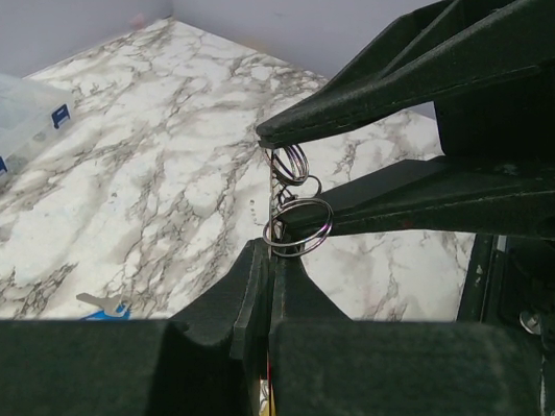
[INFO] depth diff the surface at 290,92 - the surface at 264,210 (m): 0.21
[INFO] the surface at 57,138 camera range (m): 0.56
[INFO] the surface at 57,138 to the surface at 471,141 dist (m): 0.55
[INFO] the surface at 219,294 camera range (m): 0.09
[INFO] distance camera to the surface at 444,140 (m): 0.16
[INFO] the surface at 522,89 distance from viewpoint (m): 0.13
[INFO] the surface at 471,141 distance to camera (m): 0.15
